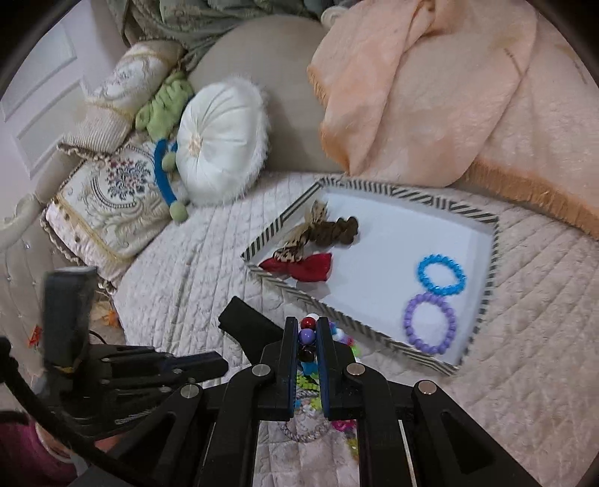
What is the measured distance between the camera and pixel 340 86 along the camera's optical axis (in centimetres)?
33.2

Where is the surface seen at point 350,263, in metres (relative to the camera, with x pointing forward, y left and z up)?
(0.314, -0.068, 0.003)

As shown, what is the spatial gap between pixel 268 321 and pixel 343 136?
1.213ft

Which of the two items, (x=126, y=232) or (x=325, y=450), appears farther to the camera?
(x=126, y=232)

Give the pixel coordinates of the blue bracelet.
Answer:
(442, 275)

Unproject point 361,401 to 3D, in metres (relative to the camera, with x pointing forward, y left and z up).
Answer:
(0.066, -0.020, -0.045)

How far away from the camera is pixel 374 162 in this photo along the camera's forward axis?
1.369ft

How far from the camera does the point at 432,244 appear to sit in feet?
0.94

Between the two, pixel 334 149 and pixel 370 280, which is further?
pixel 334 149

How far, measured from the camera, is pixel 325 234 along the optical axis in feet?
1.11

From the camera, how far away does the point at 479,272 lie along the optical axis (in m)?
0.23

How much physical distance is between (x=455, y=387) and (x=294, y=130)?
0.61m

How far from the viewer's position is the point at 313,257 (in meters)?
0.32

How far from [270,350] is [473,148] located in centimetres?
38.7

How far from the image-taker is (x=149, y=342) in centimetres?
35.1

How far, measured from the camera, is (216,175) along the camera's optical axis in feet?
1.72

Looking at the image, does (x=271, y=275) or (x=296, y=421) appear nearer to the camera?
(x=296, y=421)

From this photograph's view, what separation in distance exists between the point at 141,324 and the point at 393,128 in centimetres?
63.3
